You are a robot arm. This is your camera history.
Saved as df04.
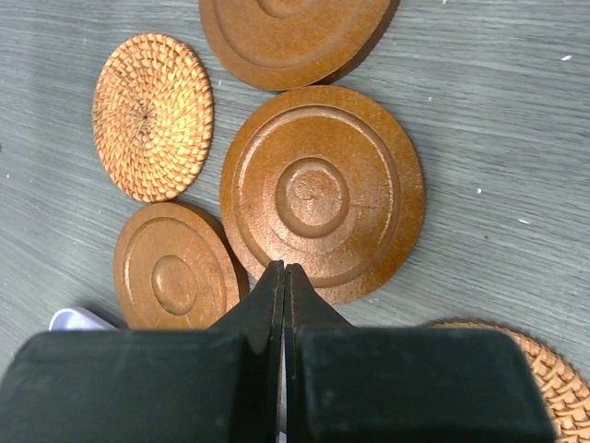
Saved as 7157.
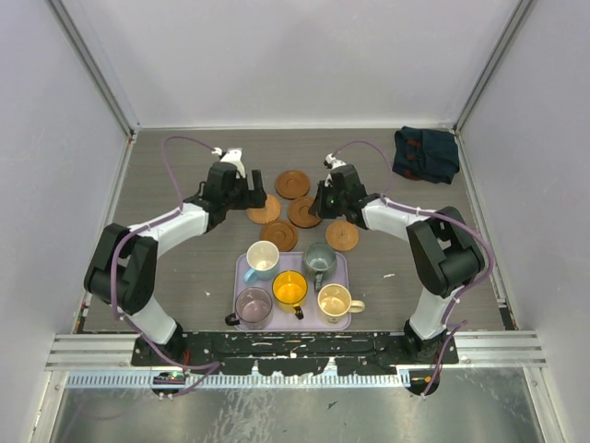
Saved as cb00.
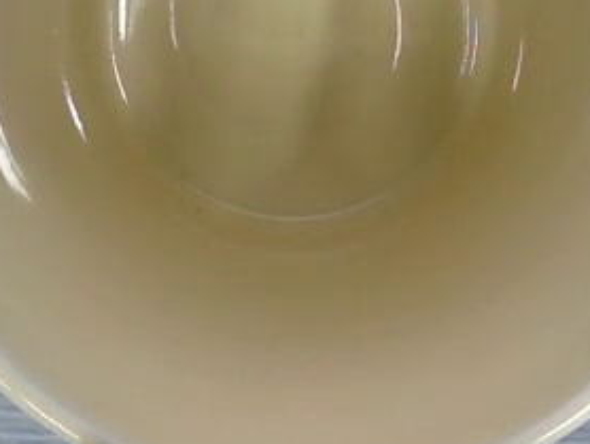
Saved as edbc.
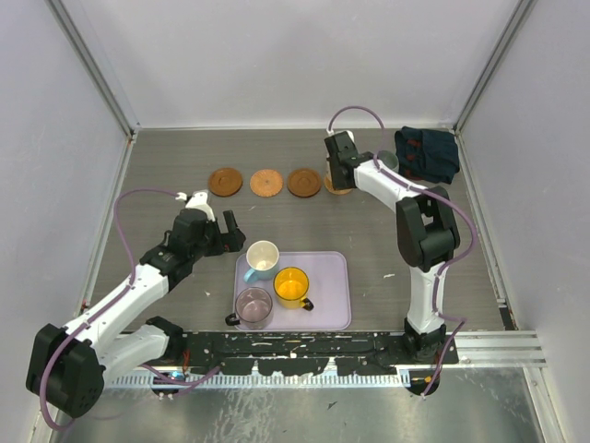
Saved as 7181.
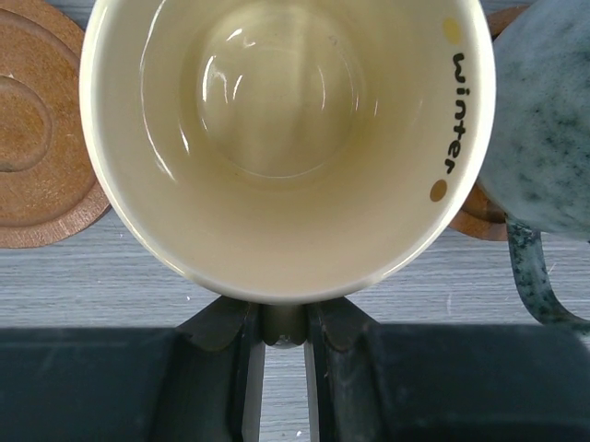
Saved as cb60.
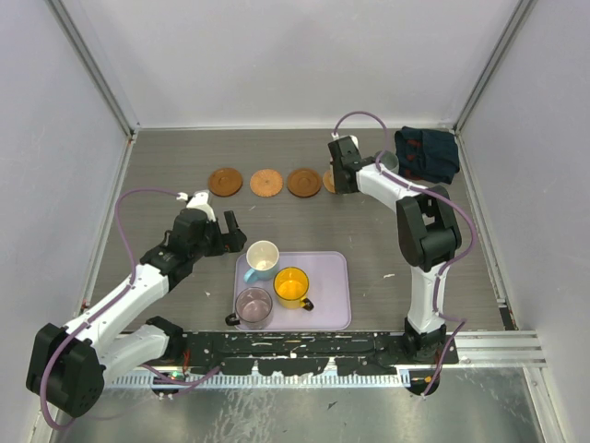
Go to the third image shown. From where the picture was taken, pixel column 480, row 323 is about 10.2cm away.
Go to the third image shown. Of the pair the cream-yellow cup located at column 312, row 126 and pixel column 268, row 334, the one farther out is the cream-yellow cup located at column 312, row 126.
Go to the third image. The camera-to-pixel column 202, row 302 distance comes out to 11.6cm.
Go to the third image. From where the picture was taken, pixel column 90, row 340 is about 9.7cm away.
